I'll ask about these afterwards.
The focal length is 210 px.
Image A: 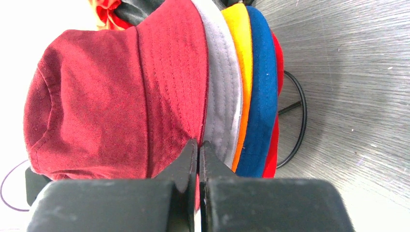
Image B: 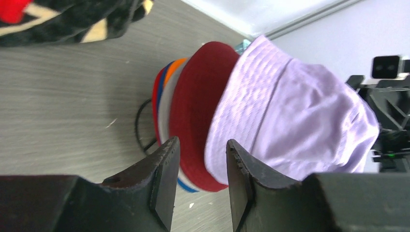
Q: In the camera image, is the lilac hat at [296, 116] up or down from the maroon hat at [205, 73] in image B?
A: down
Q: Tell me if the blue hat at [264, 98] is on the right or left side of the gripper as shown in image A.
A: right
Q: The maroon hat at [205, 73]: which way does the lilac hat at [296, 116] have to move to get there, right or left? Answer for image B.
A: left
